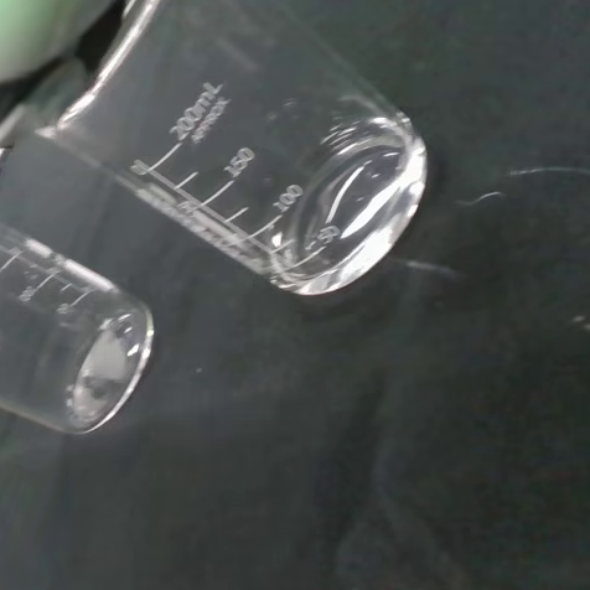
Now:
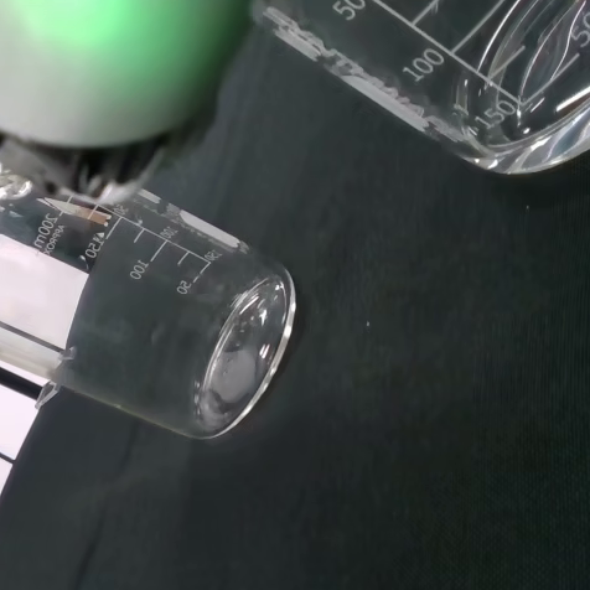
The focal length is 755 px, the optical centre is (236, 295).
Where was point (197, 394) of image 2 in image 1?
[69, 397]
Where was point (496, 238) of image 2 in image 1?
[283, 329]
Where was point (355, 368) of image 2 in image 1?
[187, 401]
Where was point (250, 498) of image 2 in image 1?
[106, 486]
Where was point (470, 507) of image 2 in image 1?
[242, 514]
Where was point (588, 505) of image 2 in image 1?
[300, 522]
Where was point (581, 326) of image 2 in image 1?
[316, 408]
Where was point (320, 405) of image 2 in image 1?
[161, 424]
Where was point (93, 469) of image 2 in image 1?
out of view
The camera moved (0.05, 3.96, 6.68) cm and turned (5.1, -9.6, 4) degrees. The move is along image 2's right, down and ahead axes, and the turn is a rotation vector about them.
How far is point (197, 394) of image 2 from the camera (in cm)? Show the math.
Match in image 1: (69, 397)
Lens distortion: small
Without the rotation = (69, 397) rotated by (-5.1, 9.6, -4) degrees = (206, 471)
Shift in y = 471 - 394 = 77 px
Pixels from centre = 471 - 295 = 176 px
Depth = (focal length * move down - pixels from centre * move ahead) / shift = (755 * 3.96 - 176 * 6.68) / 77 = (2989.8 - 1175.68) / 77 = 1814.12 / 77 = 23.6 cm
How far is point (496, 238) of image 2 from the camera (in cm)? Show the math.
Match in image 1: (283, 329)
Lens distortion: small
Without the rotation = (283, 329) rotated by (-5.1, 9.6, -4) degrees = (418, 391)
Shift in y = 391 - 238 = 153 px
Pixels from centre = 391 - 295 = 96 px
Depth = (focal length * move down - pixels from centre * move ahead) / shift = (755 * 3.96 - 96 * 6.68) / 153 = (2989.8 - 641.28) / 153 = 2348.52 / 153 = 15.3 cm
